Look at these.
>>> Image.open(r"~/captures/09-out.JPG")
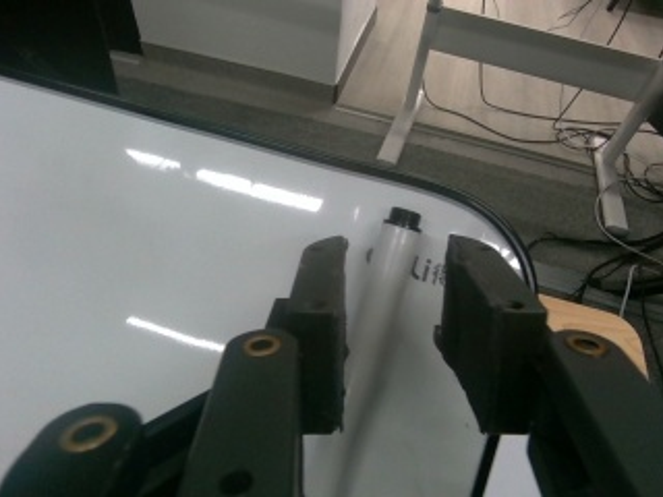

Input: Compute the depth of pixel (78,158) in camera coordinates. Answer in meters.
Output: 0.130 m
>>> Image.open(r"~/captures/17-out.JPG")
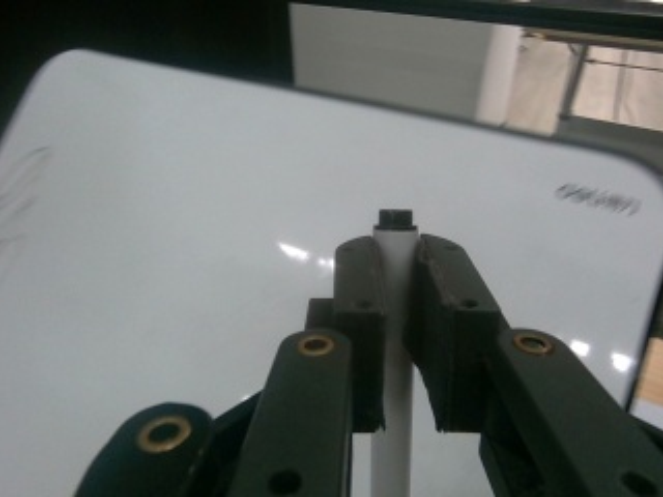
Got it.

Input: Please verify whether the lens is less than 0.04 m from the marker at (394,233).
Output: no
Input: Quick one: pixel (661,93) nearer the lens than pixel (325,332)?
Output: no
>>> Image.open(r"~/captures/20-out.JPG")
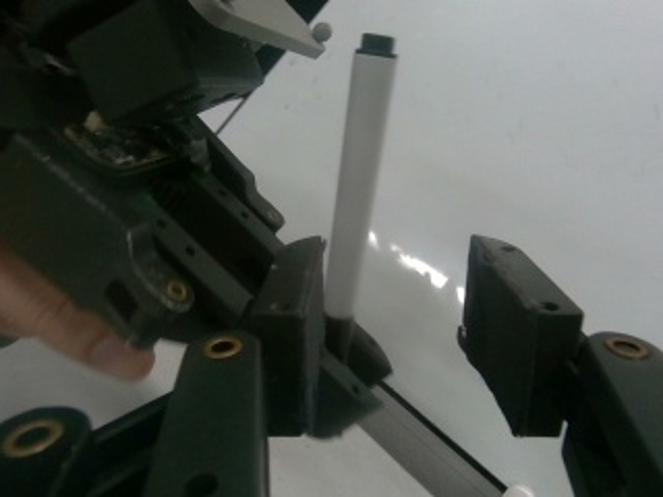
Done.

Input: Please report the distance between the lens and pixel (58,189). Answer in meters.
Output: 0.113 m
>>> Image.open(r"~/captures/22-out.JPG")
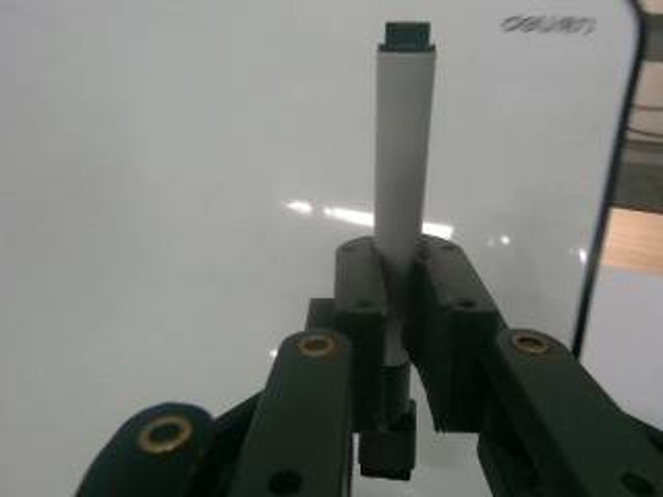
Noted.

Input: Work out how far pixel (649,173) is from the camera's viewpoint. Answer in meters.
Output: 1.399 m
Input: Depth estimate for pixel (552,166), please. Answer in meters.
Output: 0.149 m
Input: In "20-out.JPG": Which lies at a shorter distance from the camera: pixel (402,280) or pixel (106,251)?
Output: pixel (106,251)
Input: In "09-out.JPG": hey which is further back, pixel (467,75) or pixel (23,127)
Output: pixel (467,75)
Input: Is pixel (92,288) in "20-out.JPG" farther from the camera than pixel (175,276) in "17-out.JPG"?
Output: no
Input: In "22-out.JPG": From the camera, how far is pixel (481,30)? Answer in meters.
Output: 0.163 m
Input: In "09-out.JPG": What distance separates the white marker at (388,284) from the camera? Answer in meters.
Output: 0.118 m
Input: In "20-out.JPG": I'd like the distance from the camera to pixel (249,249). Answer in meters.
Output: 0.161 m
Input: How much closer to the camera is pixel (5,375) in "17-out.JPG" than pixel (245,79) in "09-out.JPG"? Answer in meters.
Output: 1.343 m
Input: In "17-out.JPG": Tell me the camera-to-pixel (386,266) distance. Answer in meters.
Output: 0.106 m
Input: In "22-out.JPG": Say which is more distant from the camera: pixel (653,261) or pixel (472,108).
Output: pixel (653,261)
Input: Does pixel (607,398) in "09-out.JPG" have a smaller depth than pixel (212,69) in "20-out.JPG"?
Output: yes
